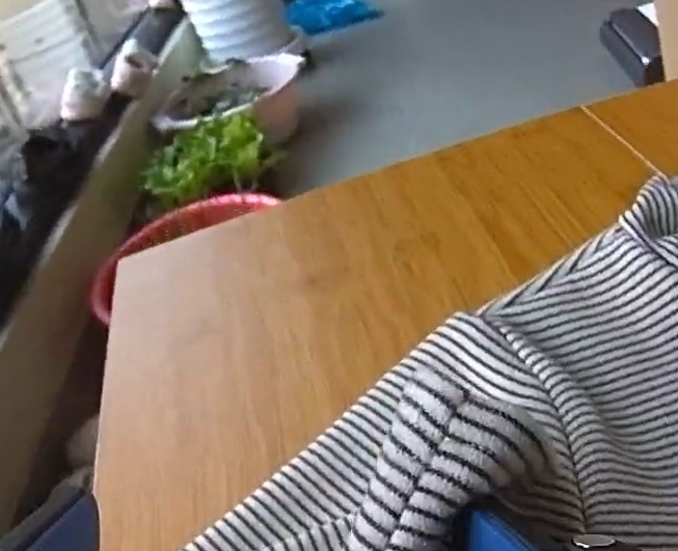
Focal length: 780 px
- What's the depth to the point at (66, 209) (metres)?
- Close to 1.32 m.
- More than 0.9 m between the camera and the point at (165, 281)? Write 1 for yes and 0 for no.
- 0
- Which has the larger distance to the camera, the point at (297, 119) or the point at (185, 51)?
- The more distant is the point at (185, 51).
- What distance separates the point at (487, 118) from the camera (metres)?
- Close to 1.59 m.
- Does the point at (238, 389) appear deeper in the image than the point at (34, 324)? Write 1 for yes and 0 for no.
- 0
- Please determine how far apart the point at (34, 324) and the point at (487, 118) are. Use metres.
- Roughly 0.99 m in a straight line.
- Next, the distance between the point at (165, 281) and the point at (66, 209). Use metres.
- They're about 1.02 m apart.
